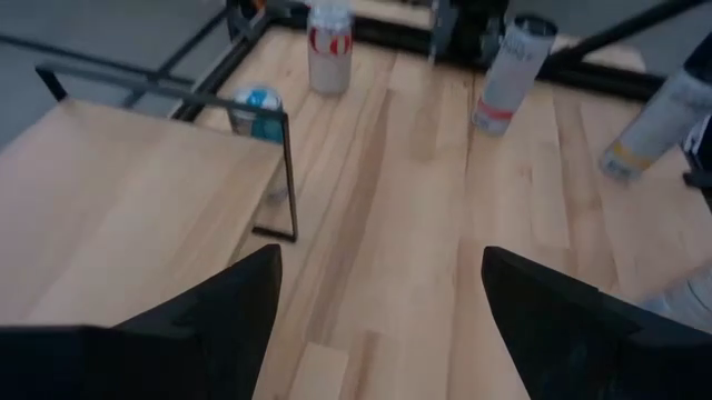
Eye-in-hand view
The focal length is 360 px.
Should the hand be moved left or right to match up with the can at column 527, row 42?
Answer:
Right
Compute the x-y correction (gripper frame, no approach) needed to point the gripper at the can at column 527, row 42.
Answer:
Right 19.1 centimeters, up 9.1 centimeters
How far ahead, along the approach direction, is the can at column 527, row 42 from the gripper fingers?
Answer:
37.2 centimeters
